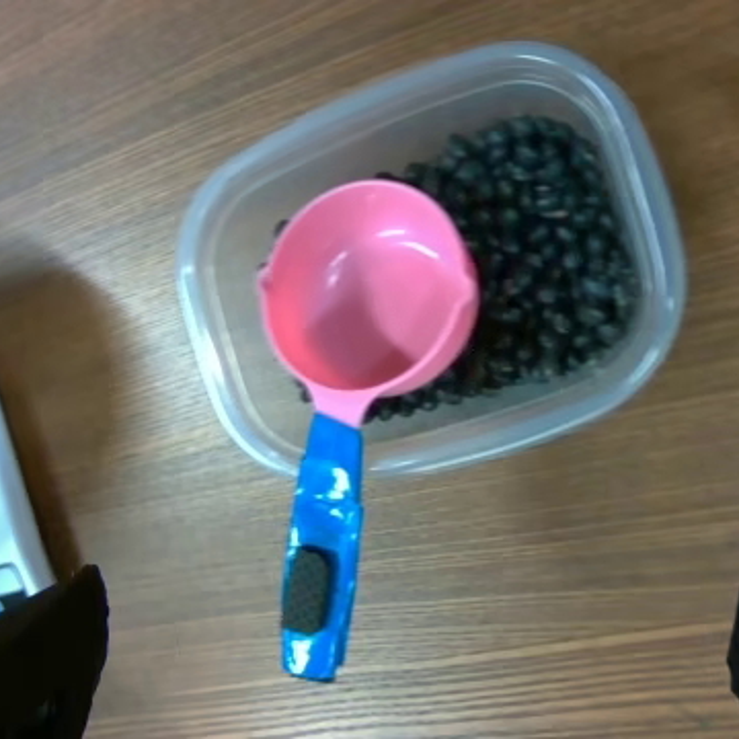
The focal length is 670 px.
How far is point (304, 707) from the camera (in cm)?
32.3
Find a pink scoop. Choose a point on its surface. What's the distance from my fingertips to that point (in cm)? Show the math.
Where the fingertips would meet: pixel (429, 612), depth ≈ 9.5 cm
Pink scoop: pixel (366, 278), depth ≈ 24.7 cm
Ahead = object depth − fingertip depth = 24.7 − 9.5 = 15.2 cm
Right of the fingertips ≈ -2.4 cm
Down from the fingertips ≈ -6.8 cm
Straight-line distance = √(ahead² + right² + down²) = √(15.2² + (-2.4)² + (-6.8)²) = 16.8 cm
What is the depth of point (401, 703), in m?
0.307
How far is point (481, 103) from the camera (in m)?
0.214
